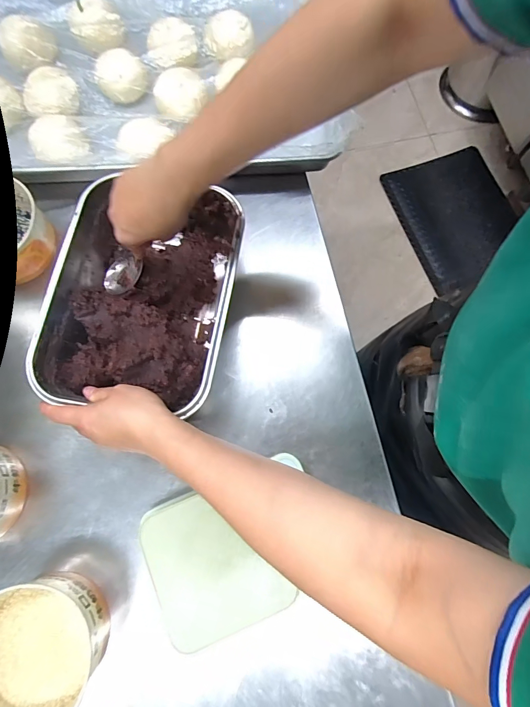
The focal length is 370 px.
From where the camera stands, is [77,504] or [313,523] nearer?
[313,523]

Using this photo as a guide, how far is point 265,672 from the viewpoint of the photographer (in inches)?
15.78

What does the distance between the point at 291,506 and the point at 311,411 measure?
21.0cm

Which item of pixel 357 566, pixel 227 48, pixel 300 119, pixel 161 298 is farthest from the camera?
pixel 227 48

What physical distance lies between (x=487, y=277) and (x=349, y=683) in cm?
43.0

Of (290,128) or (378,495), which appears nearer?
(290,128)

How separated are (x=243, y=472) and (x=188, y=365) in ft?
0.550

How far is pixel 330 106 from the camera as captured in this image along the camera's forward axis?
0.287 metres

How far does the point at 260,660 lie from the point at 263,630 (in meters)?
0.028

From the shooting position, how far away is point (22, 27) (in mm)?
575

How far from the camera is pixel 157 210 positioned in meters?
0.368

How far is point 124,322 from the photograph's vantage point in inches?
16.91

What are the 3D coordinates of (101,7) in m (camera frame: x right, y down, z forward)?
(-0.257, -0.544, 0.589)

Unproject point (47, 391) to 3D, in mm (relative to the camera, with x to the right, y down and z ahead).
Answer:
(-228, 40, 394)

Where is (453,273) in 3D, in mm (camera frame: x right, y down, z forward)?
(734, -312, 1454)

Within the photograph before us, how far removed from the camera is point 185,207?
14.44 inches

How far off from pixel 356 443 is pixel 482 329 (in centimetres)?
23.4

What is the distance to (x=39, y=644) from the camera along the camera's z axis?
37.9cm

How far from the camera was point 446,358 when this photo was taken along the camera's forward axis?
0.322m

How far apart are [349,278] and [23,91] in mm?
1130

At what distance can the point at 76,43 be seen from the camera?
1.889ft

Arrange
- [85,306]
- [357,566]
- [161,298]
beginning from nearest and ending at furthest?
1. [357,566]
2. [85,306]
3. [161,298]

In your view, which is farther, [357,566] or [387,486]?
[387,486]
